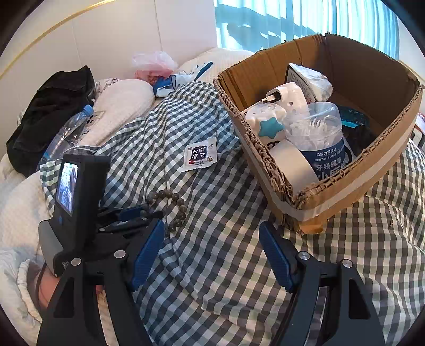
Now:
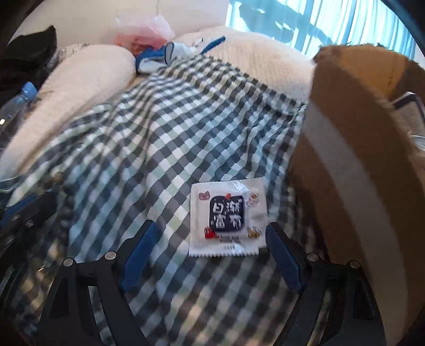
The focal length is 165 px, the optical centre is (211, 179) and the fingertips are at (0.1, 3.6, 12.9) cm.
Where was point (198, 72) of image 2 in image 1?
[191, 93]
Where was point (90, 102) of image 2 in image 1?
[132, 115]
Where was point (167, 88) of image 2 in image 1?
[174, 105]
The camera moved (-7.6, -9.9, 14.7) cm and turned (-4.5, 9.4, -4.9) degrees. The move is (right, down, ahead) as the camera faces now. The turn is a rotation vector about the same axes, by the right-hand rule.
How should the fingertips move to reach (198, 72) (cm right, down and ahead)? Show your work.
In image 1: (191, 93)
Lens distortion: noticeable, but triangulation still works here
Corrected for the turn = (191, 93) rotated by (4.5, -9.4, 4.9) degrees = (170, 70)
Parallax in x = 170 - 198 = -28 px
Pixels from centre = 170 - 211 = -41 px
Depth = (focal length × move right - pixels from centre × move ahead) / parallax = (165 × (-7.6) - (-41) × 14.7) / (-28) = (-1254 - (-602.7)) / (-28) = -651.3 / (-28) = 23.3 cm
Right of the camera ≈ -2.2 cm
Down from the camera ≈ -17.9 cm
From the fingertips = (right, down, depth) - fingertips = (-2.2, -17.9, 23.3) - (0.1, 3.6, 12.9) = (-2.3, -21.5, 10.4) cm
Between the fingers? no
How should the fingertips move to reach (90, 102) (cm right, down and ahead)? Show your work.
In image 1: (132, 115)
Lens distortion: too large to triangulate
Estimated depth ≈ 14.7 cm
Right of the camera ≈ -15.3 cm
Down from the camera ≈ -9.7 cm
From the fingertips = (right, down, depth) - fingertips = (-15.3, -9.7, 14.7) - (0.1, 3.6, 12.9) = (-15.4, -13.3, 1.8) cm
Between the fingers? no
